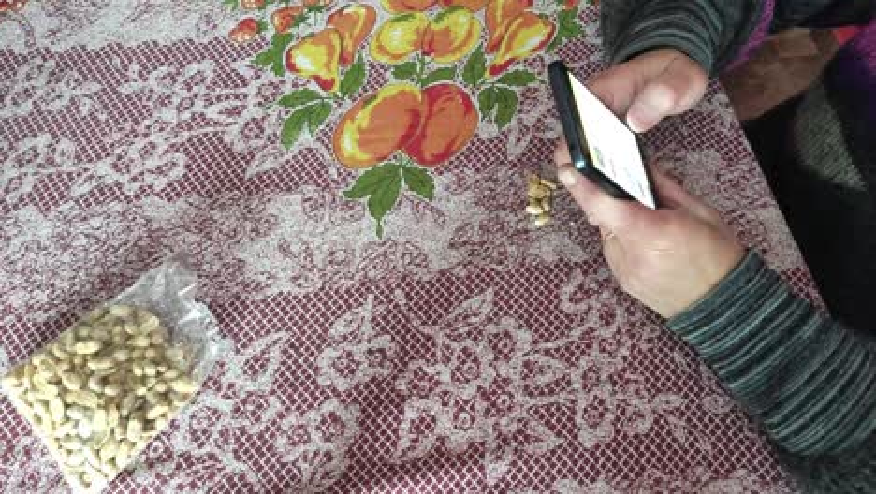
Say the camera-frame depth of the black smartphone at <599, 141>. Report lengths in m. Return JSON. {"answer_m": 0.823}
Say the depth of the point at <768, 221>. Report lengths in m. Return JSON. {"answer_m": 0.937}
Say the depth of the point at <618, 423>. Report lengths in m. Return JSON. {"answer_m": 0.858}
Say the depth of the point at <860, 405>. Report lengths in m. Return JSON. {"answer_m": 0.843}
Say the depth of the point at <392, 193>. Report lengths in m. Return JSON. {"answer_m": 0.954}
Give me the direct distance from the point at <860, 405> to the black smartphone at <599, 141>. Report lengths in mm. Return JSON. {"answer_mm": 279}
